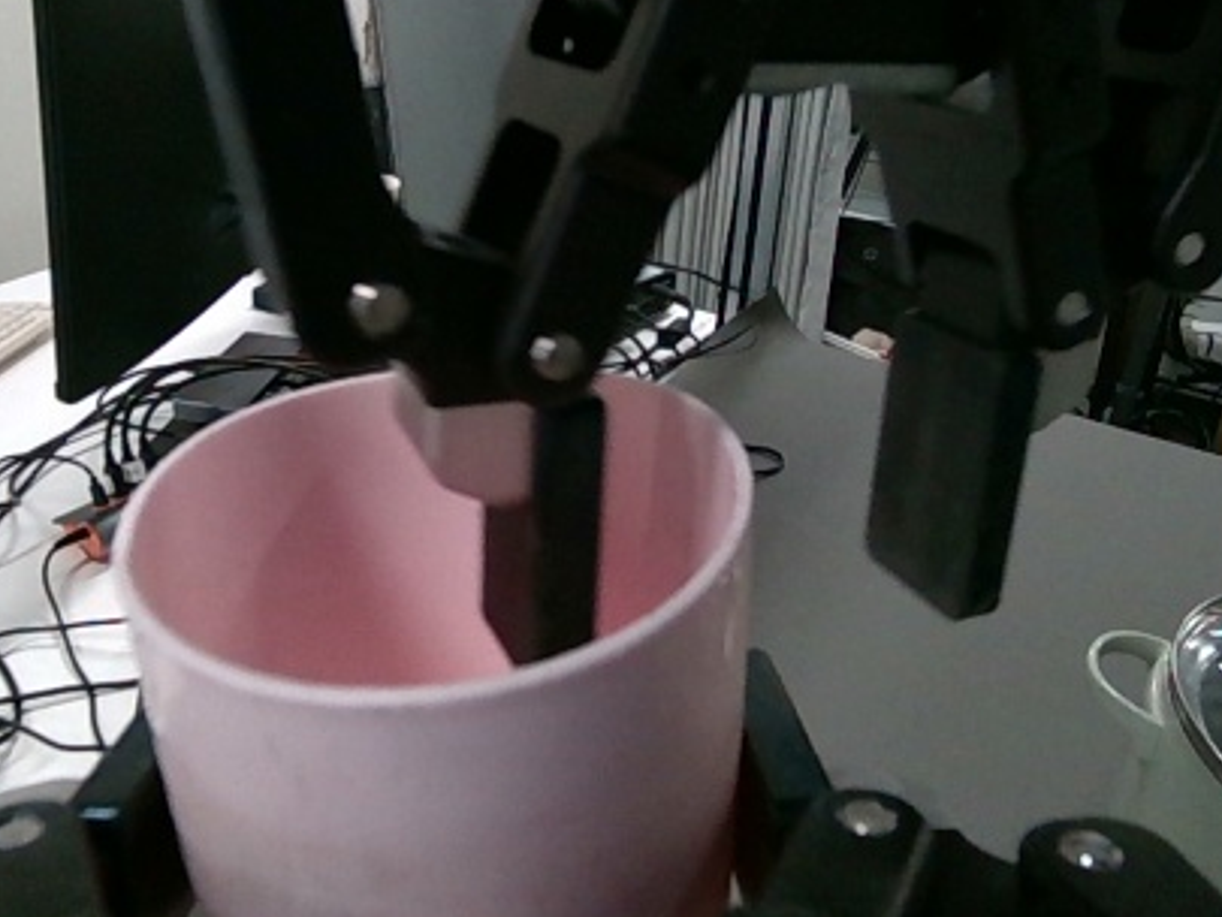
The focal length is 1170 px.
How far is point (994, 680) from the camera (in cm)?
75.5
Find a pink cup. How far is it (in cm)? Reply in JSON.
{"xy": [432, 834], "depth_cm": 9.3}
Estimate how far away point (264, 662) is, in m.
0.130
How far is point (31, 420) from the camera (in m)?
1.025
